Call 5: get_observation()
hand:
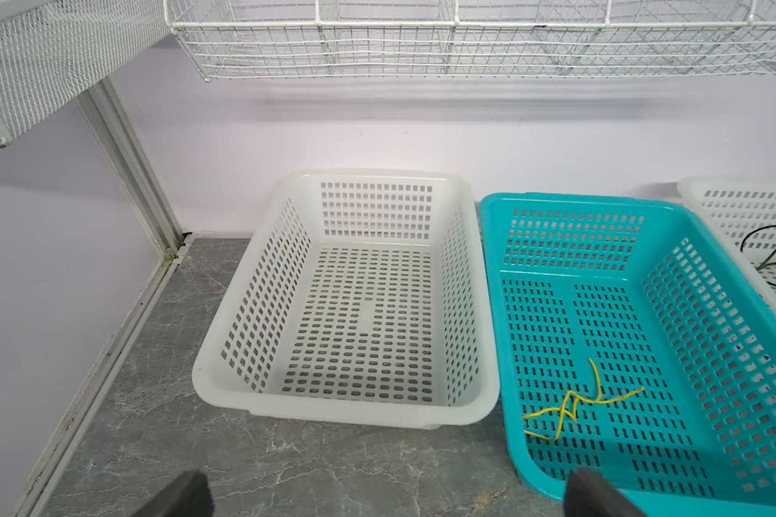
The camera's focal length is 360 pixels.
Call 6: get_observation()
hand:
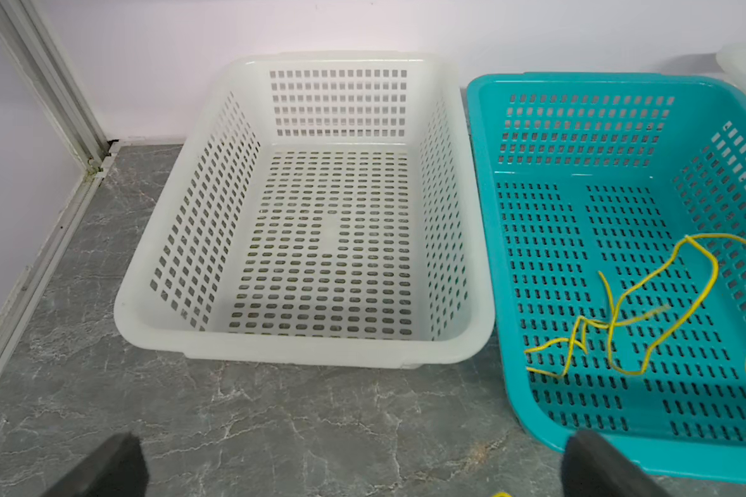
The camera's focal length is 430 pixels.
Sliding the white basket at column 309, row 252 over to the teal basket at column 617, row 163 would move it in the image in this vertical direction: up.
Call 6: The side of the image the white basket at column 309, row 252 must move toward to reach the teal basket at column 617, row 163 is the right.
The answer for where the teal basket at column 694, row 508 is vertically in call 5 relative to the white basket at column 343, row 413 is down.
